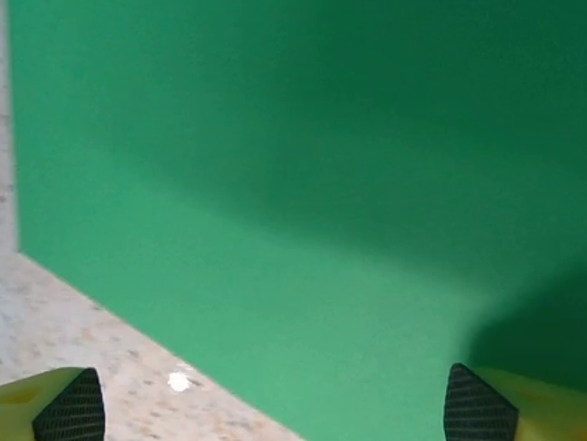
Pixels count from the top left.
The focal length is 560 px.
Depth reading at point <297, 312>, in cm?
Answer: 11.4 cm
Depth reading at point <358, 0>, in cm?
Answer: 8.6 cm
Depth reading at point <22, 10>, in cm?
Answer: 12.8 cm
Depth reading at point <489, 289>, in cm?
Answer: 9.1 cm
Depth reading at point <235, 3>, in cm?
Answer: 9.7 cm
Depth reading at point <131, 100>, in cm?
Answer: 11.8 cm
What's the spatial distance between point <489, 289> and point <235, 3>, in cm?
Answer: 6.5 cm
